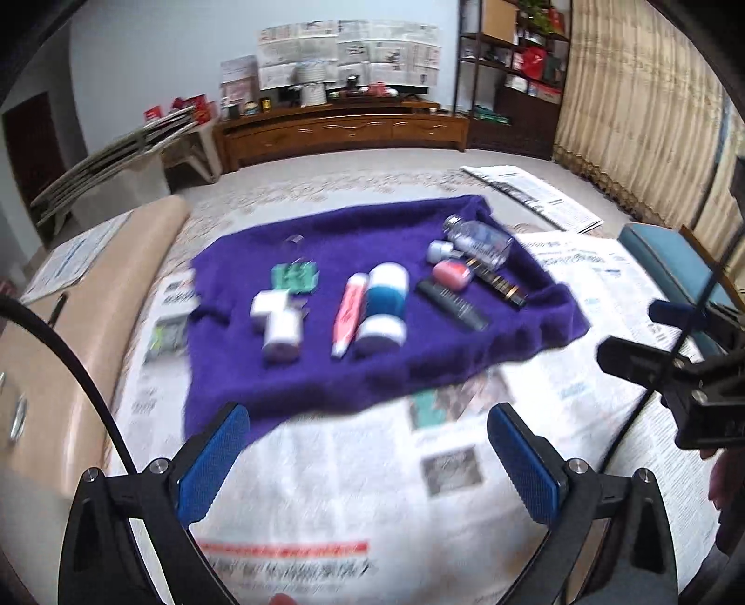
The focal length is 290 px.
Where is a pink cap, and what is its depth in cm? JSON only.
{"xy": [450, 275], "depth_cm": 25.5}
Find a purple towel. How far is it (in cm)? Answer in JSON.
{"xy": [326, 373], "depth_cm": 18.3}
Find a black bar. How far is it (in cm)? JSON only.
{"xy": [452, 305], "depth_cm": 24.9}
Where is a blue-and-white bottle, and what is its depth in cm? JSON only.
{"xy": [384, 312], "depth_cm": 21.6}
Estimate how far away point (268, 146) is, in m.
1.618
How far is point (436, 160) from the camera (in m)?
1.695
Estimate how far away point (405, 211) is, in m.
0.332
